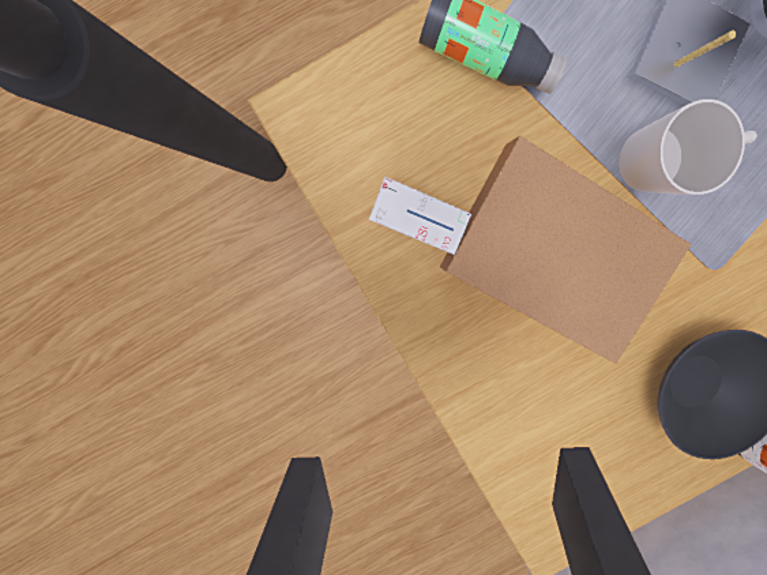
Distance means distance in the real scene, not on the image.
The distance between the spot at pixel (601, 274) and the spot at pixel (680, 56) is 8.4 inches.
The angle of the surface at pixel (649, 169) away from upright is 5 degrees.
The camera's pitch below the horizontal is 82 degrees.
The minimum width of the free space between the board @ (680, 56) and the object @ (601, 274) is 4.3 inches.
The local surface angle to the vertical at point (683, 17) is 90 degrees.
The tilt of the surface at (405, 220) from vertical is 90 degrees.
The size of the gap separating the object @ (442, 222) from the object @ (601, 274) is 0.4 inches.
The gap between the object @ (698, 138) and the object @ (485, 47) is 3.5 inches.
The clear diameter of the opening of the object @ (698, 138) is 2.7 inches.
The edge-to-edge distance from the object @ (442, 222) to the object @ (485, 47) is 4.7 inches.
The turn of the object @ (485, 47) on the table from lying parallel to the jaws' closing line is 24 degrees.
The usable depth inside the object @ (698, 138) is 2.8 inches.
